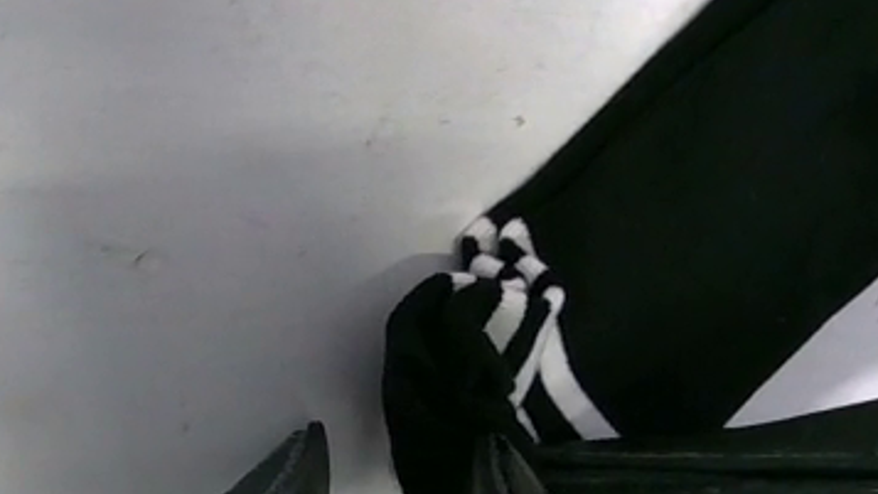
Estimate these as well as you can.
Which way is the black sock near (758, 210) from the fingertips, left or right, and how far in millimetres?
Answer:
Right by 65 mm
What's the depth of the black sock in this frame in millimetres?
Answer:
~177 mm
